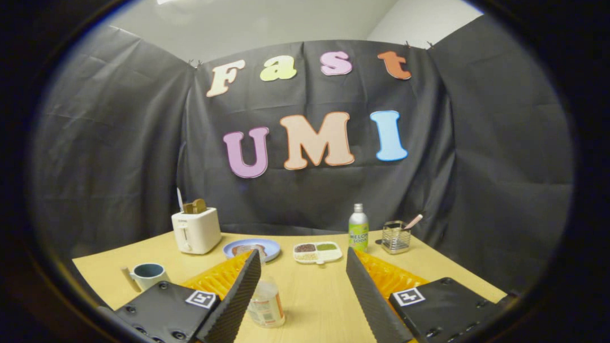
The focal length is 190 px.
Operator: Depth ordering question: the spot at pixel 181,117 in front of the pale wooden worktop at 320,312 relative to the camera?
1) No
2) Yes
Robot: 1
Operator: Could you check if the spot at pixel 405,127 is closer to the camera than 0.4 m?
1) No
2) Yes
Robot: 1
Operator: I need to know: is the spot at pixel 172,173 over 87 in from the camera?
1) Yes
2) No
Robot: 2
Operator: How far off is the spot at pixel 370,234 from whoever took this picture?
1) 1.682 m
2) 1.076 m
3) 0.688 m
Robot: 3
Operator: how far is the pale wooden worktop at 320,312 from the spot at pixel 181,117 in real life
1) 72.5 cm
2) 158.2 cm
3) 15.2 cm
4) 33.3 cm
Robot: 2
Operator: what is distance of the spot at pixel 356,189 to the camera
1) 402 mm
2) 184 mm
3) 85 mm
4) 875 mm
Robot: 4
